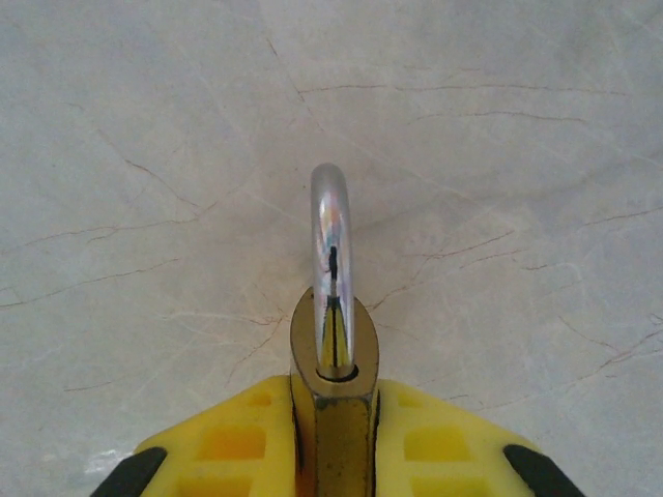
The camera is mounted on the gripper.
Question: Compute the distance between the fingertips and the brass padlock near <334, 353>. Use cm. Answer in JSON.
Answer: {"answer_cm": 2.7}

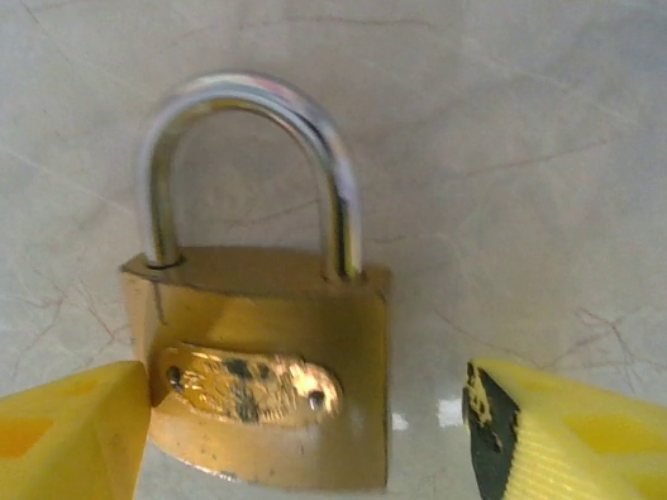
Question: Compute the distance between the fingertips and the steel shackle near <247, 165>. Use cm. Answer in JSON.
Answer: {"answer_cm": 4.2}

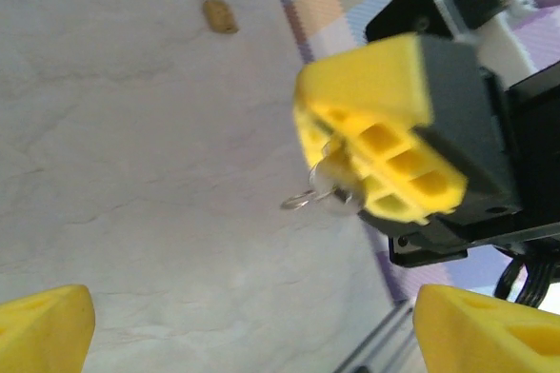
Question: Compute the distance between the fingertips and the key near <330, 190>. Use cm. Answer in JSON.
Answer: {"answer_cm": 4.6}

